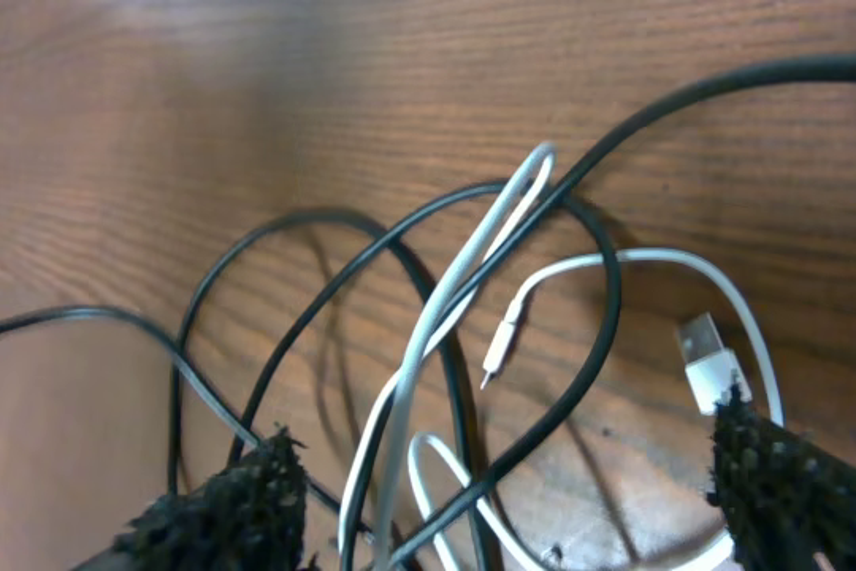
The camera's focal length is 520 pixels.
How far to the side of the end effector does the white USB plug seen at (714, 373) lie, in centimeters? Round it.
right 6 centimeters
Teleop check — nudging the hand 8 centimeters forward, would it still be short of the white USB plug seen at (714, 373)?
no
